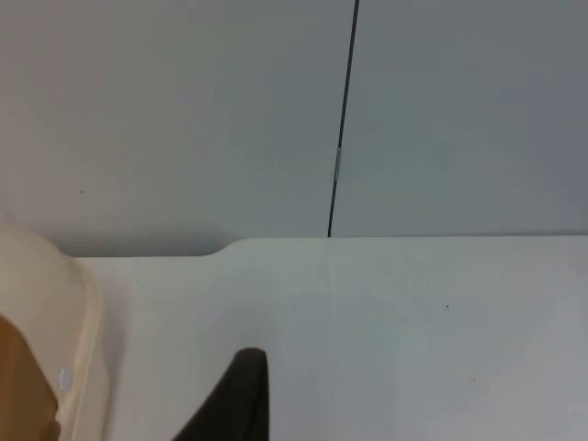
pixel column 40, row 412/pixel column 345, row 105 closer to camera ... pixel column 40, row 412
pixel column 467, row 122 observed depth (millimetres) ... 606
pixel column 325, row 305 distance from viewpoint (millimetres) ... 648
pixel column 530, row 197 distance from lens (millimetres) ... 695
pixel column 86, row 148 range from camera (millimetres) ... 607
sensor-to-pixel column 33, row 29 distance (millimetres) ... 507
